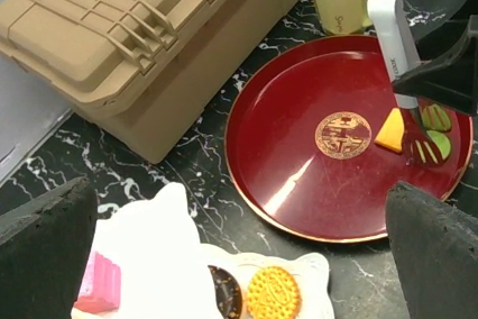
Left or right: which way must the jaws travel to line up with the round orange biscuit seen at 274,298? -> Pretty sure it's right.
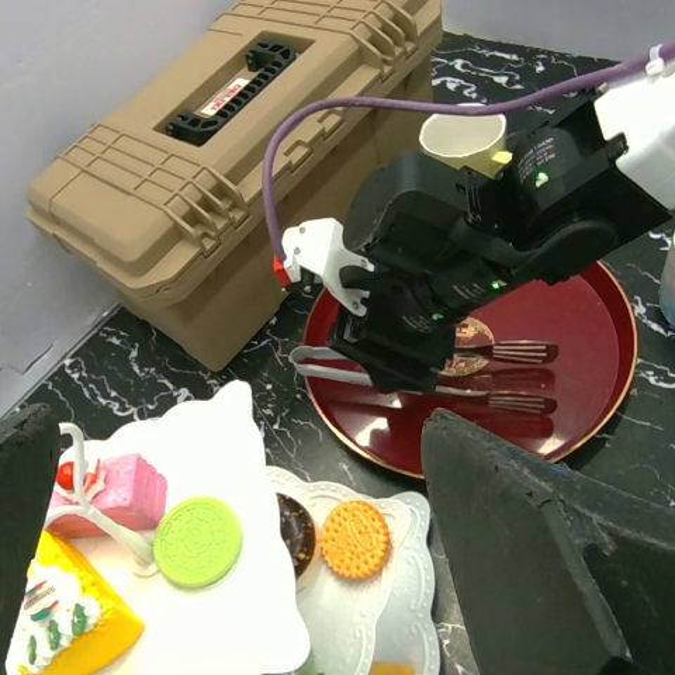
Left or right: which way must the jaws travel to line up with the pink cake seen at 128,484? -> Pretty sure it's left.
